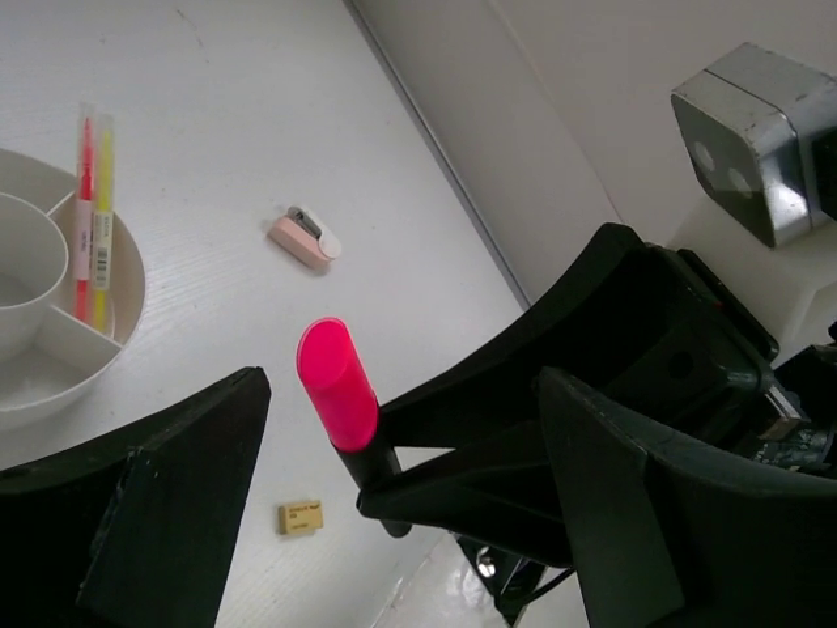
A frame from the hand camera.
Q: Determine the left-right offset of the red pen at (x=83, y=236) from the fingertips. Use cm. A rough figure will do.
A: Roughly 19cm to the left for the red pen at (x=83, y=236).
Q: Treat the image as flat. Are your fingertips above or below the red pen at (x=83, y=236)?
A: In the image, the fingertips are below the red pen at (x=83, y=236).
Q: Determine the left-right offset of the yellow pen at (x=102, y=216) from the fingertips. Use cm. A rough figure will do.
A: Roughly 18cm to the left for the yellow pen at (x=102, y=216).
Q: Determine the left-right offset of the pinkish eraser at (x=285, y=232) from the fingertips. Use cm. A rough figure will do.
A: Roughly 12cm to the left for the pinkish eraser at (x=285, y=232).
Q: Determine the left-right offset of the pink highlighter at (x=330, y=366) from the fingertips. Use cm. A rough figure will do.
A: Roughly 2cm to the left for the pink highlighter at (x=330, y=366).
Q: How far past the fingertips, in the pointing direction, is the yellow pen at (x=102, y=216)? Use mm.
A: About 154mm.
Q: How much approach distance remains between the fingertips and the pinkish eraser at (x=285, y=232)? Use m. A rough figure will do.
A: That'd be 0.28m.
